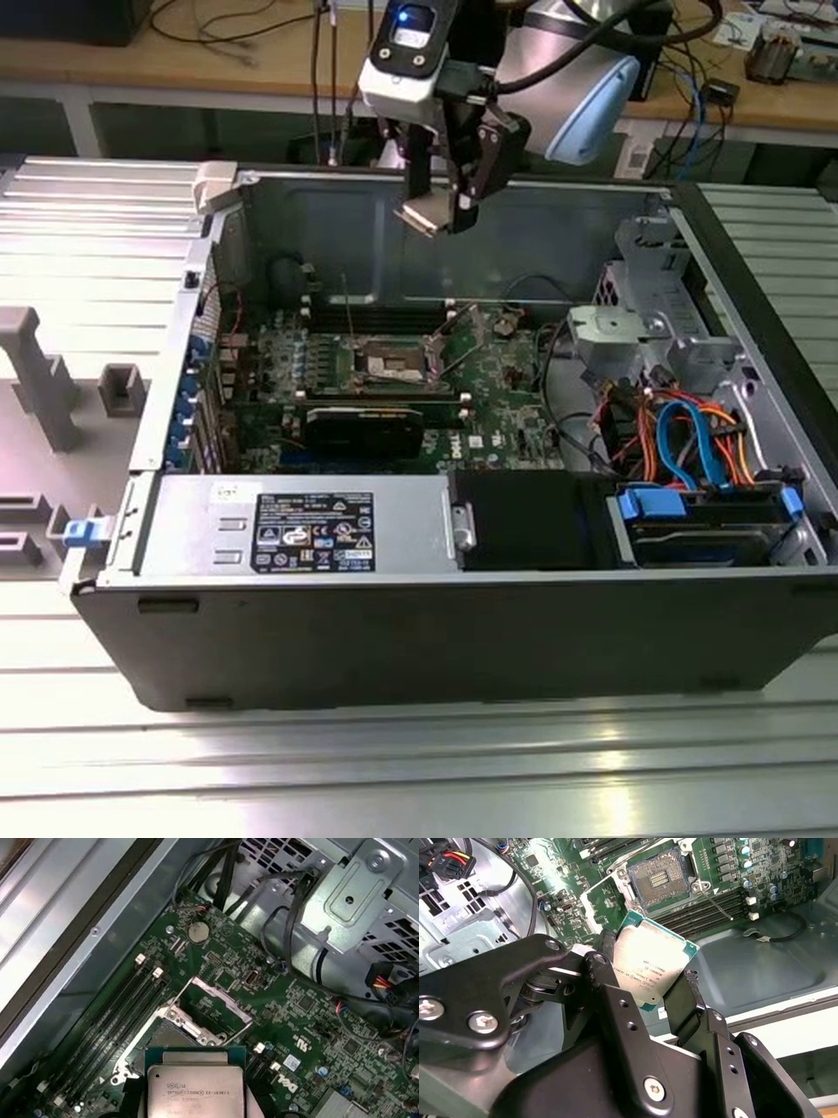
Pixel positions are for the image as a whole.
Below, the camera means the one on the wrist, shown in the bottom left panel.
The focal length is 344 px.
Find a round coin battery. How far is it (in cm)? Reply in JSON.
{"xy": [198, 931], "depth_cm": 32.7}
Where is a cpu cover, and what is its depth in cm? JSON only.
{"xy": [231, 1004], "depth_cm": 32.6}
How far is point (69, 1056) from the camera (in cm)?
32.7
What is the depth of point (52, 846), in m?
0.367
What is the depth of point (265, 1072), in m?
0.317
